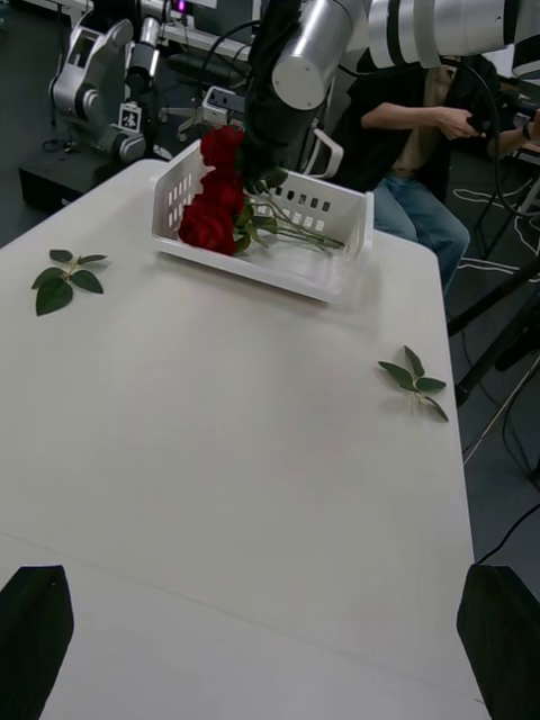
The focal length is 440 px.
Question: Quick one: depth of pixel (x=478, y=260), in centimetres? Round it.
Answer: It's 298 centimetres away.

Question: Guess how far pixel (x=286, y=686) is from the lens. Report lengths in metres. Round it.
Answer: Roughly 0.35 metres.

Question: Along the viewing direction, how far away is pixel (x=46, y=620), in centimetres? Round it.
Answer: 9 centimetres or so.

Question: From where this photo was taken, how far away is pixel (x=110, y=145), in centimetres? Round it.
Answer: Pixel (x=110, y=145) sits about 213 centimetres away.

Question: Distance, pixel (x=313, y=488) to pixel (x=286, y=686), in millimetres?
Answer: Estimated: 186 millimetres.

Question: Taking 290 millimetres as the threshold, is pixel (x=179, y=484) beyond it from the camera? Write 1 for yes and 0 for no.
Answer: 1

